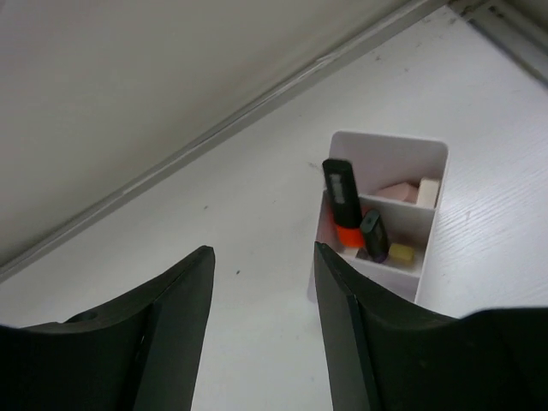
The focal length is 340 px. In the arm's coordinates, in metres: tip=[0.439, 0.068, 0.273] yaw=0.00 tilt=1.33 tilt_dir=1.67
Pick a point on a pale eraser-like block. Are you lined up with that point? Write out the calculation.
Pale eraser-like block: at (429, 188)
Spot straight below the gripper: (362, 318)
Gap right in the picture ≈ 0.083 m
Gap up in the picture ≈ 0.086 m
Picture right, in the arm's axes = (cos(yaw), sin(yaw)) = (cos(0.00), sin(0.00)) = (1.000, 0.000)
Picture up, in the arm's axes = (-sin(yaw), cos(yaw)) = (0.000, 1.000)
Move = gap right × picture right + gap up × picture up = 0.083 × (1.000, 0.000) + 0.086 × (0.000, 1.000) = (0.083, 0.086) m
Target = tip + move = (0.439, 0.068) + (0.083, 0.086) = (0.522, 0.154) m
Distance to move = √(0.083² + 0.086²) = 0.120 m
Lined up (within 0.02 m)? 0.120 ≥ 0.02, so no
